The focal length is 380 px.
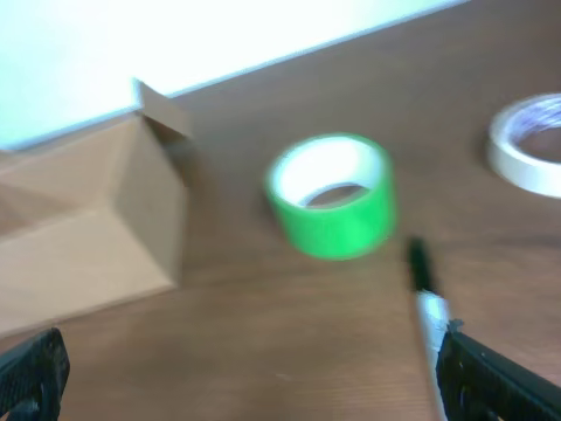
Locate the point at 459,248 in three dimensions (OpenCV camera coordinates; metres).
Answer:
(0.123, 0.026, 0.270)

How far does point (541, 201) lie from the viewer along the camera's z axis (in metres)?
0.278

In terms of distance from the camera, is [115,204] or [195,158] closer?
[115,204]

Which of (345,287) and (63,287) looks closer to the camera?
(345,287)

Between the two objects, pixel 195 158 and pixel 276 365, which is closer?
pixel 276 365

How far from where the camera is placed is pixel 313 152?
322 millimetres

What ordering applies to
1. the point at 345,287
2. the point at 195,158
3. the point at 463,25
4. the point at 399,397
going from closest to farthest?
the point at 399,397 → the point at 345,287 → the point at 195,158 → the point at 463,25

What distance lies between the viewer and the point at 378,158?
0.286 meters

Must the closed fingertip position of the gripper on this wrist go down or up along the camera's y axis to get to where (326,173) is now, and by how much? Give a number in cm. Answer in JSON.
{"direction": "up", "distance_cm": 6.7}

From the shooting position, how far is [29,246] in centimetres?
25.9

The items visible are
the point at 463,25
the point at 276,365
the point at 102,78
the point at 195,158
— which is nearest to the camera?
the point at 276,365

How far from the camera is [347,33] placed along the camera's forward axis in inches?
22.13

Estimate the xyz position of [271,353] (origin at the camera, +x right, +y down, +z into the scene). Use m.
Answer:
(-0.006, 0.096, 0.254)

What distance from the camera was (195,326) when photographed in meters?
0.286

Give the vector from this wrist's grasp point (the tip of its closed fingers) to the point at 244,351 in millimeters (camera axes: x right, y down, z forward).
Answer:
(-18, 63, 166)

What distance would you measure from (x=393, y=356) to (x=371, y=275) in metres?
0.060

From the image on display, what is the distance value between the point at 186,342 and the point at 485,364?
0.238 metres

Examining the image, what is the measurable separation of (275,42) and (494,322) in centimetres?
48.4

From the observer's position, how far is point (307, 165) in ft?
1.074

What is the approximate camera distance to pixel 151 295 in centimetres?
32.1

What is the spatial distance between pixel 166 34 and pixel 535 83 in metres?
0.472

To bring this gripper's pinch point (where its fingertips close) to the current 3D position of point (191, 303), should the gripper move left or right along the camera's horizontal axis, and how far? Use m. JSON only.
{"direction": "left", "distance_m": 0.066}

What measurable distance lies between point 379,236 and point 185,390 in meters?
0.177

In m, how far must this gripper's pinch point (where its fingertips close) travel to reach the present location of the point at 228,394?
0.172

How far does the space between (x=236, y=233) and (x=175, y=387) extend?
0.138m

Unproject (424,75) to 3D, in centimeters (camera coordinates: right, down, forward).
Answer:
(16.1, -15.2, 43.5)

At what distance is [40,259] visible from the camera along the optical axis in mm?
272
